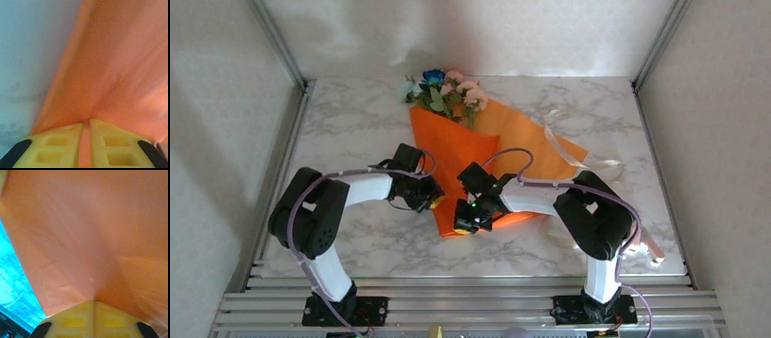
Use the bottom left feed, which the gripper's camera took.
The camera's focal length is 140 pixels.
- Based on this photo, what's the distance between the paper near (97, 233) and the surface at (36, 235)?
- 0.048m.
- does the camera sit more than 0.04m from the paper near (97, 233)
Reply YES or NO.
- YES.
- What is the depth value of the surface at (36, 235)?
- 0.095m.
